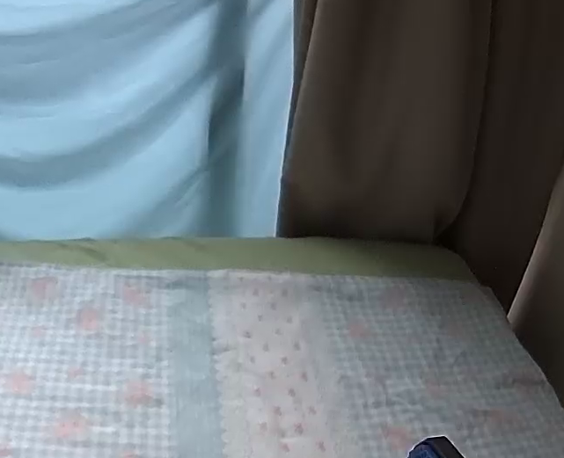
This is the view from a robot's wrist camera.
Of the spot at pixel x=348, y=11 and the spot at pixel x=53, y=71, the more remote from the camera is the spot at pixel x=53, y=71.
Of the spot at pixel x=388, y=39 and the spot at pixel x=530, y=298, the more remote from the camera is the spot at pixel x=530, y=298.
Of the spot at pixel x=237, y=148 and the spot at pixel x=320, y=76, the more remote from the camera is the spot at pixel x=237, y=148.
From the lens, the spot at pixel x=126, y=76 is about 107 centimetres away.
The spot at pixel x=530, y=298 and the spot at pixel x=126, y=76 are 99 centimetres apart.
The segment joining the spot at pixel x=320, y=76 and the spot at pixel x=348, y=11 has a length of 13 centimetres.
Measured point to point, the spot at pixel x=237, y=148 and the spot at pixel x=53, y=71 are 44 centimetres apart.
